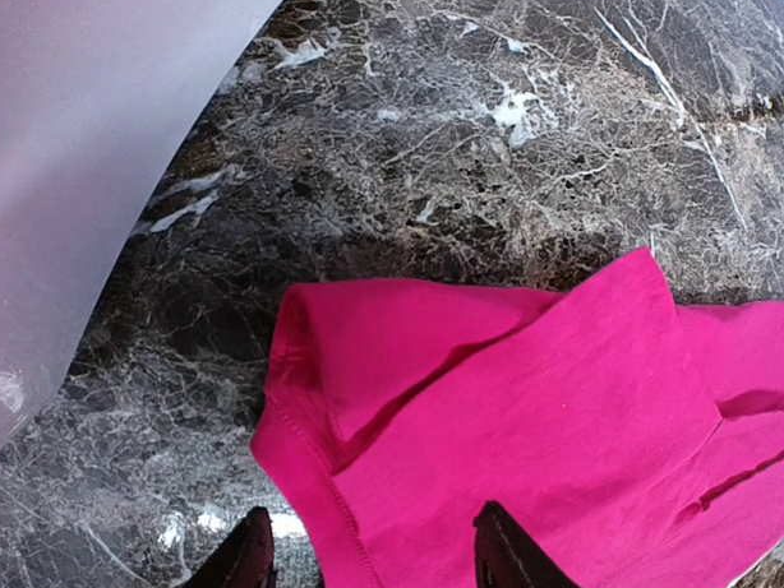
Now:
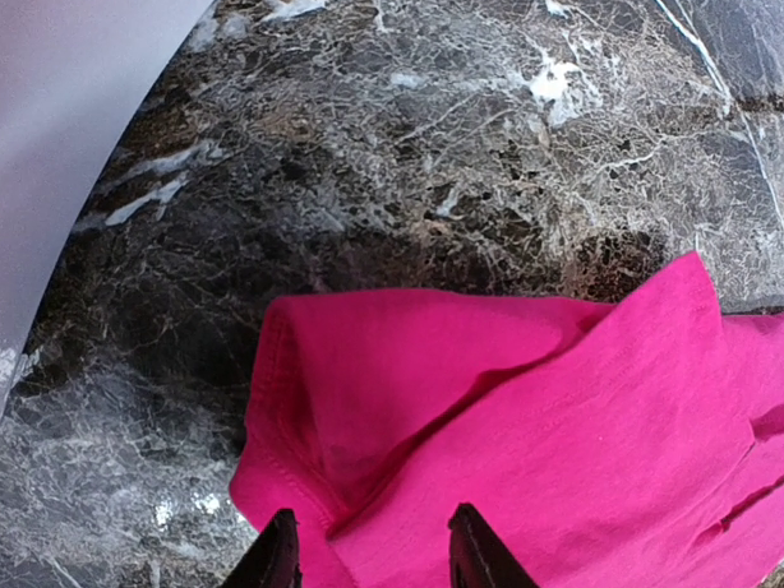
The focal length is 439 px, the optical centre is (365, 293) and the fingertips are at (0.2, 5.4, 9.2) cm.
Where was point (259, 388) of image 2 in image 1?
[276, 361]
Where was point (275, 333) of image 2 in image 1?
[288, 315]
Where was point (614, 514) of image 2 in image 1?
[586, 480]
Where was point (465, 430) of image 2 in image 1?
[443, 394]
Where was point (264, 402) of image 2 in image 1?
[280, 372]
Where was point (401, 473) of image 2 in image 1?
[391, 428]
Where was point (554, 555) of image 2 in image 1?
[533, 515]
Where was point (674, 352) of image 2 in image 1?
[629, 333]
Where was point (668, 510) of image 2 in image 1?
[638, 479]
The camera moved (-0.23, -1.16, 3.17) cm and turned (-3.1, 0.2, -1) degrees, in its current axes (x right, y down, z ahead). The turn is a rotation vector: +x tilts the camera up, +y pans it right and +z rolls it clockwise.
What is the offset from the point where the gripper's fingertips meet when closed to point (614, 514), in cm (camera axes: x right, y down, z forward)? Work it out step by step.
In image 1: (586, 480)
Lens distortion: too large to triangulate
Estimated depth ≈ 13.8 cm
Right of the camera ≈ 9.8 cm
Down from the camera ≈ 8.7 cm
From the fingertips = (right, down, depth) - fingertips = (9.8, 8.7, 13.8) - (0.2, 5.4, 9.2) = (9.6, 3.3, 4.6) cm
Is that point where the fingertips would close? no
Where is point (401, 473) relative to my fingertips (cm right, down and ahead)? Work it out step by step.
In image 1: (391, 428)
Lens distortion: too large to triangulate
Estimated depth ≈ 10.5 cm
Right of the camera ≈ 0.9 cm
Down from the camera ≈ 4.6 cm
From the fingertips = (right, down, depth) - fingertips = (0.9, 4.6, 10.5) - (0.2, 5.4, 9.2) = (0.7, -0.8, 1.3) cm
Is that point where the fingertips would close? maybe
